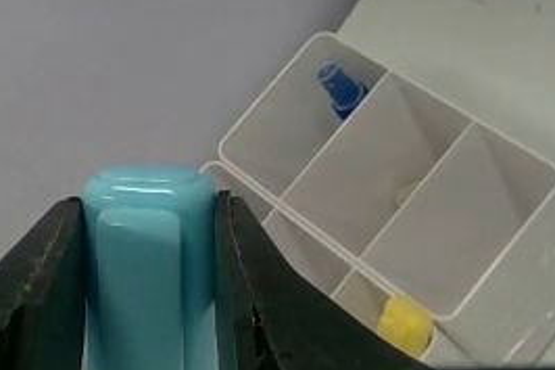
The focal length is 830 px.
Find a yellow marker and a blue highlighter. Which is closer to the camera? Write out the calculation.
Yellow marker: pixel (407, 327), depth ≈ 36.6 cm
Blue highlighter: pixel (147, 214), depth ≈ 13.7 cm
Comparison: 13.7 < 36.6
Answer: blue highlighter
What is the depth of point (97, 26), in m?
0.632
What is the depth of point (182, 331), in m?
0.140
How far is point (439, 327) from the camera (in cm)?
37.3
